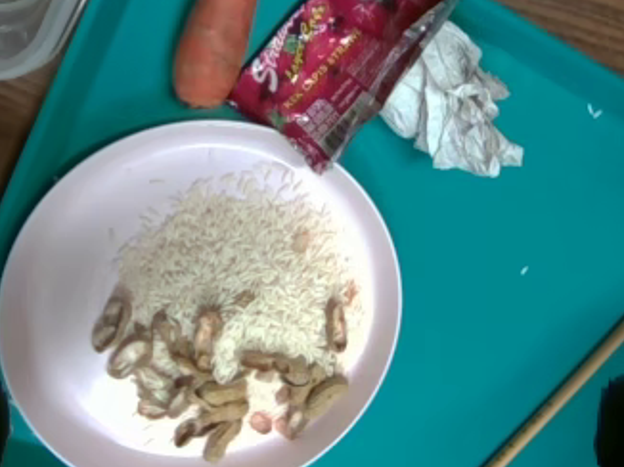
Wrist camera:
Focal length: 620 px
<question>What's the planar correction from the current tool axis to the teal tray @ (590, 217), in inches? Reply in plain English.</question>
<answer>The alignment correction needed for the teal tray @ (590, 217) in the gripper's own frame is 6.5 in right and 4.1 in down.</answer>
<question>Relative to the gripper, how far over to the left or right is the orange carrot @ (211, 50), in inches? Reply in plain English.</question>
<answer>Laterally, the orange carrot lies away from the gripper tips by 1.5 in left.</answer>
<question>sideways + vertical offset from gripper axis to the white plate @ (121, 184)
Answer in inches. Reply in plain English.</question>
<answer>The alignment correction needed for the white plate @ (121, 184) in the end effector's frame is 3.2 in left and 2.1 in down.</answer>
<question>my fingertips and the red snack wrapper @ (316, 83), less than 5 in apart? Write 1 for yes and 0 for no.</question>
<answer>0</answer>
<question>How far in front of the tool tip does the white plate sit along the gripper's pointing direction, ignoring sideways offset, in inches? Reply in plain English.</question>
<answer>The along-axis distance from the fingertips to the white plate works out to 7.1 in.</answer>
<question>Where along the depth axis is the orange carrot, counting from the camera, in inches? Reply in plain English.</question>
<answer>Seen from the camera, the orange carrot lies at a depth of 10.3 in.</answer>
